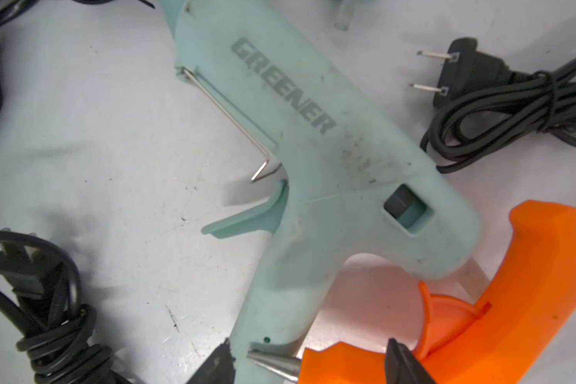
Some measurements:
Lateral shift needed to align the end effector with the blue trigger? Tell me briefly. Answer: Probably 2.3 centimetres to the left.
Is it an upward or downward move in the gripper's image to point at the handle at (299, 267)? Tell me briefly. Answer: The answer is up.
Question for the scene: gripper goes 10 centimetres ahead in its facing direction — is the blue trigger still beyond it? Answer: No
